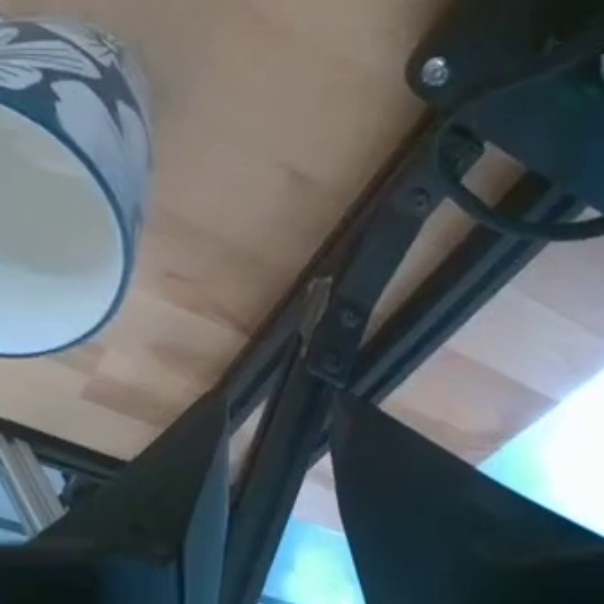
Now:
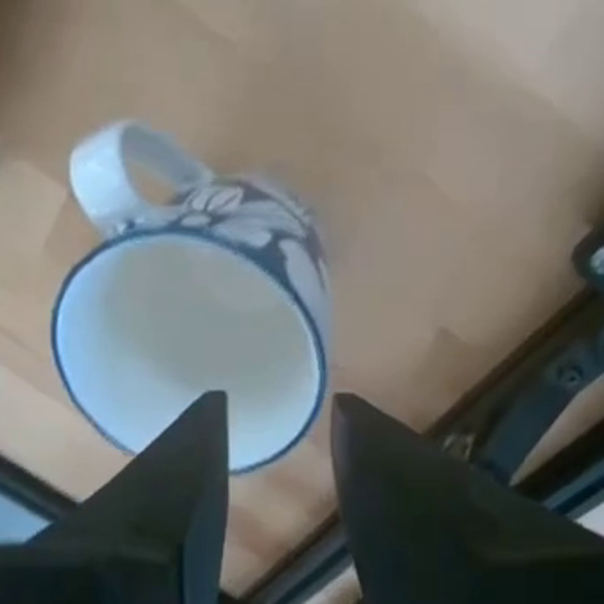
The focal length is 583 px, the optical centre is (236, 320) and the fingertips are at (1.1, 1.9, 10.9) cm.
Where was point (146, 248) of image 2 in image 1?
out of view
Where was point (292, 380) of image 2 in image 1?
[98, 242]
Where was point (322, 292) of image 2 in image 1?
[119, 135]
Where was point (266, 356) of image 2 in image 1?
[67, 220]
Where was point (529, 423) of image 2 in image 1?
[383, 252]
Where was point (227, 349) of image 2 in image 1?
[19, 217]
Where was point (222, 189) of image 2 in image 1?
out of view
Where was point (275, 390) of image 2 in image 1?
[83, 258]
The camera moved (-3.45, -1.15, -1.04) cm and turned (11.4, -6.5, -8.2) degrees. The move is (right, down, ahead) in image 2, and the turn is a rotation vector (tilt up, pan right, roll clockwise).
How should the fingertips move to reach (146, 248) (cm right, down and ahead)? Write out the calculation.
Match in image 1: out of view, so can't triangulate
Depth by eye ≈ 16.0 cm
Right of the camera = (x − centre x) × depth ÷ focal length = (146 − 236) × 16.0 ÷ 583 = -2.5 cm
Down from the camera = (y − centre y) × depth ÷ focal length = (248 − 320) × 16.0 ÷ 583 = -2.0 cm
Offset = (right, down, depth) − fingertips = (-2.5, -2.0, 16.0) − (1.1, 1.9, 10.9) = (-3.6, -3.9, 5.1) cm
Between the fingers? no
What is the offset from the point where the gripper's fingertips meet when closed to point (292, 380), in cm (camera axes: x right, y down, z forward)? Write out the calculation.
Match in image 1: (98, 242)
Lens distortion: small
Corrected for the turn = (98, 242) rotated by (-11.4, 6.5, 8.2) degrees = (171, 345)
Shift in x = 171 − 292 = -121 px
Pixels from centre = 171 − 236 = -65 px
Depth = (focal length × move right − pixels from centre × move ahead) ÷ shift = (583 × (-3.45) − (-65) × (-1.04)) ÷ (-121) = (-2011.35 − 67.6) ÷ (-121) = -2078.95 ÷ (-121) = 17.2 cm
Right of the camera = (x − centre x) × depth ÷ focal length = (292 − 236) × 17.2 ÷ 583 = 1.7 cm
Down from the camera = (y − centre y) × depth ÷ focal length = (380 − 320) × 17.2 ÷ 583 = 1.8 cm
Offset = (right, down, depth) − fingertips = (1.7, 1.8, 17.2) − (1.1, 1.9, 10.9) = (0.6, -0.1, 6.3) cm
Between the fingers? no
